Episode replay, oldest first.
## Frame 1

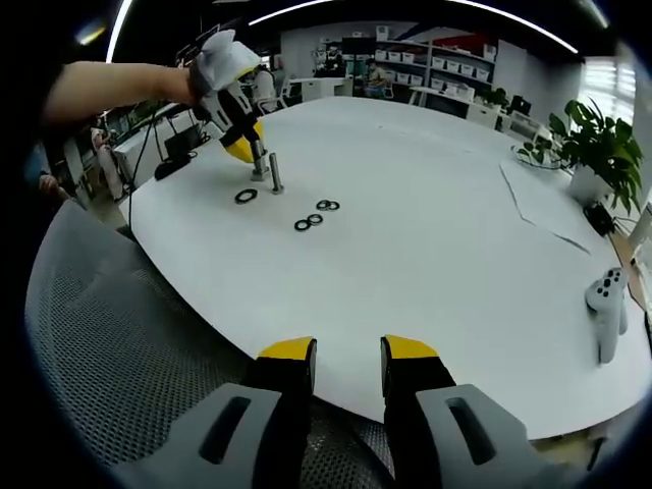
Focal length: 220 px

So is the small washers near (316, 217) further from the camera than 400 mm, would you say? No.
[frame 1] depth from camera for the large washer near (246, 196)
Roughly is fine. It's about 293 mm away.
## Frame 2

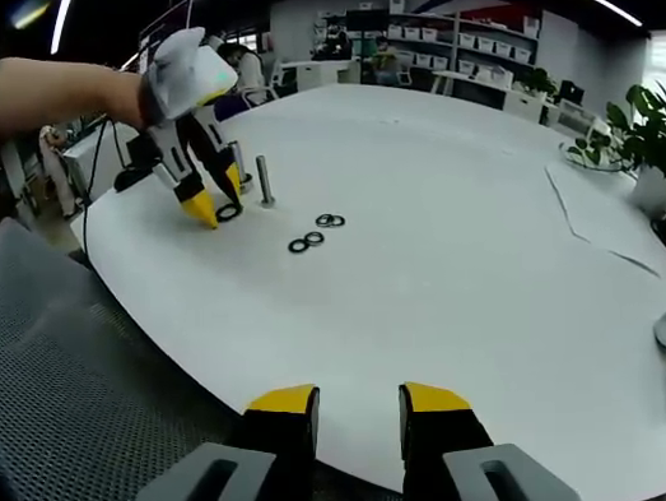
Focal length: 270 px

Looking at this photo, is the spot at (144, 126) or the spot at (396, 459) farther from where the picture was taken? The spot at (144, 126), it's more distant.
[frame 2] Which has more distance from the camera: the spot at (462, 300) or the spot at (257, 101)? That's the spot at (257, 101).
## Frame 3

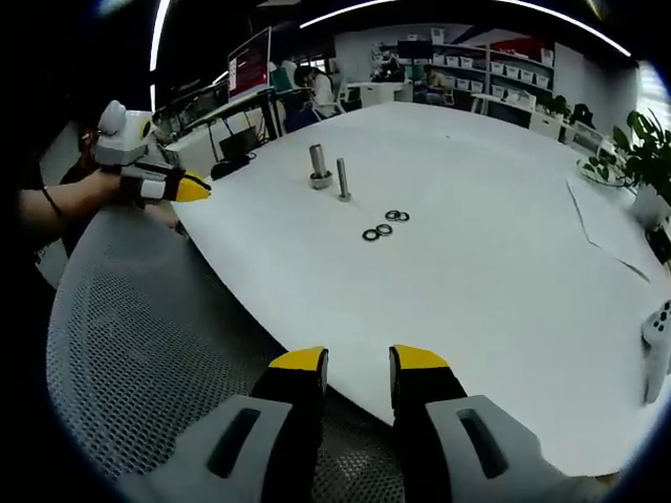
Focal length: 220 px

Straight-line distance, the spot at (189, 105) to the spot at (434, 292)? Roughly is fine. Roughly 4987 mm.
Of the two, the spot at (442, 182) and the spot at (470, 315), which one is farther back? The spot at (442, 182) is more distant.
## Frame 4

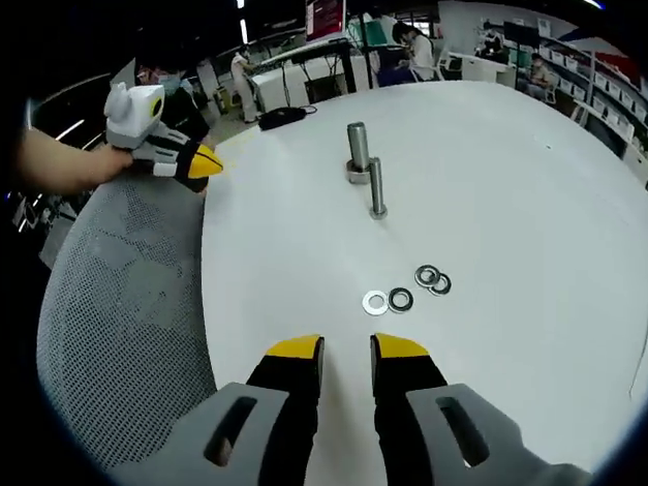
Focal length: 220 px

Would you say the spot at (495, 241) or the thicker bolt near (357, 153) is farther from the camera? The thicker bolt near (357, 153), I'd say.
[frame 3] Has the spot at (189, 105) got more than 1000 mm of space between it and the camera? Yes.
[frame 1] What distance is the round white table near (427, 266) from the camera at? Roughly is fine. Close to 198 mm.
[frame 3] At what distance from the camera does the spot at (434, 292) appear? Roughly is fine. It's 179 mm away.
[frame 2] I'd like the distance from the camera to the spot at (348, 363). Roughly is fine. Somewhere near 159 mm.
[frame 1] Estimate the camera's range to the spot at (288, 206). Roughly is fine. 270 mm.
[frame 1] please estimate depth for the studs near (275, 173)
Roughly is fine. It's 271 mm away.
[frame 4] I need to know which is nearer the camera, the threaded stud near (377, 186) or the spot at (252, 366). the spot at (252, 366)
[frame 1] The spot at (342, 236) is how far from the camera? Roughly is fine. Maybe 228 mm.
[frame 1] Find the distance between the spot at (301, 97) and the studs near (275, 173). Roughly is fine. 4041 mm
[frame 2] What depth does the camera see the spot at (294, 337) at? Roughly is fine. Depth: 175 mm.
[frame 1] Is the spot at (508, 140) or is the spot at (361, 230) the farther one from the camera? The farther one is the spot at (508, 140).
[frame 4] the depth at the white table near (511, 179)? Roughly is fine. That's 187 mm.
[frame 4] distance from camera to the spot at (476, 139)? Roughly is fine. 253 mm from the camera.
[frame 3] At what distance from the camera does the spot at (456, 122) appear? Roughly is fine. The camera is 623 mm from the spot at (456, 122).
